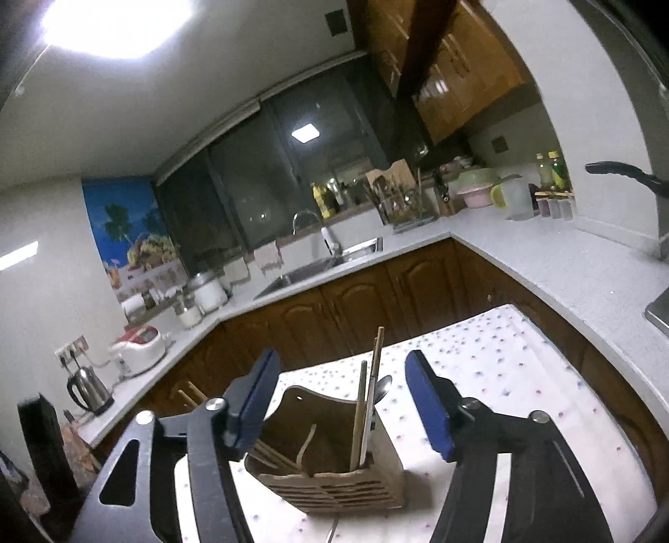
[INFO] lens-to-spot at x=333, y=186 distance: 1.75 metres
[INFO] the spot at x=522, y=199 z-depth: 0.78 metres
[INFO] direct distance the chopsticks at x=368, y=401–the spot at x=255, y=421: 0.11 metres
[INFO] depth reading for the chopsticks at x=368, y=401: 0.17 metres
[INFO] the spot at x=198, y=99 camera range: 1.27 metres
